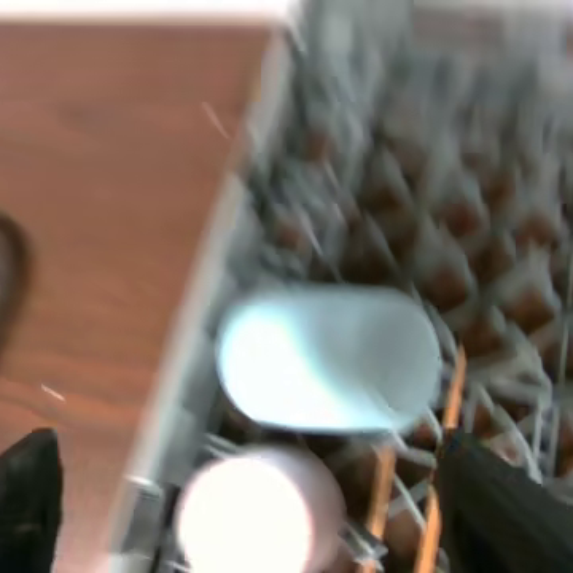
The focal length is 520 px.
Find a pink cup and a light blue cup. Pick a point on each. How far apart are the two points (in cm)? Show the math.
Pink cup: at (249, 510), depth ~ 22.4 cm
Light blue cup: at (328, 358), depth ~ 21.6 cm
Difference in the image plane ~ 7.5 cm
Depth difference = 22.4 - 21.6 = 0.8 cm
Total distance = sqrt(difference in the image plane**2 + depth difference**2) = sqrt(7.5**2 + 0.8**2) = 7.5 cm
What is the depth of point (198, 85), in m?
0.427
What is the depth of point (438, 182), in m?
0.367
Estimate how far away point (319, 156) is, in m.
0.383
